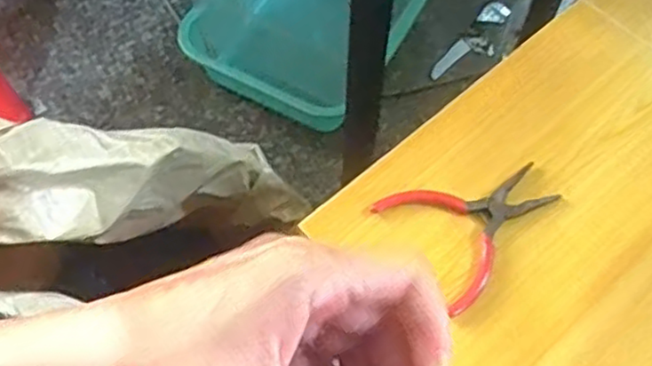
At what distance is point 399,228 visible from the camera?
0.448 m

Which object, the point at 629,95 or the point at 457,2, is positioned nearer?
the point at 629,95

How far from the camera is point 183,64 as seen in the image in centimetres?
112.4

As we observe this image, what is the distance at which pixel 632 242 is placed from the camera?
1.459ft

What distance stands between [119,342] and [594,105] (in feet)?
1.313

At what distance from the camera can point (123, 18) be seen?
115.2 centimetres

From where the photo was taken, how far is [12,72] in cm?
111.9

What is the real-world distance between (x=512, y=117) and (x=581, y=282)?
0.410ft

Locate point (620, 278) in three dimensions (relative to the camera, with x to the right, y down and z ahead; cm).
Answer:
(18.6, 6.0, 43.4)

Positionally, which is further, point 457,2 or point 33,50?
point 457,2

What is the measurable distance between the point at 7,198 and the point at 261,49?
2.286 ft

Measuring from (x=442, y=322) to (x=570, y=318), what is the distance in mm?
229

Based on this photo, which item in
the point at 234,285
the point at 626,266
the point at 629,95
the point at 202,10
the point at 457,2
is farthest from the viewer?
the point at 457,2

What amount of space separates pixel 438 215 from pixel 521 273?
6.4cm

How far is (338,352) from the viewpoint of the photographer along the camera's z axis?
25.3 centimetres

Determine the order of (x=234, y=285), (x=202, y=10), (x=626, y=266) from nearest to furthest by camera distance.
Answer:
(x=234, y=285), (x=626, y=266), (x=202, y=10)

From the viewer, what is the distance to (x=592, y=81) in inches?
19.78

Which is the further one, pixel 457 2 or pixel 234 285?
pixel 457 2

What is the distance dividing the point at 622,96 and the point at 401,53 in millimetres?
649

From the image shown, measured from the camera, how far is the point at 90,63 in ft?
3.614

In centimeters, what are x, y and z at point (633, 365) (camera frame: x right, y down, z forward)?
(18.4, 10.9, 40.9)

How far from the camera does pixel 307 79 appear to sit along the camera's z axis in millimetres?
1180

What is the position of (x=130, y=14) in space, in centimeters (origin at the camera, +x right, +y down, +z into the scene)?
(-33.0, -28.4, 115.5)
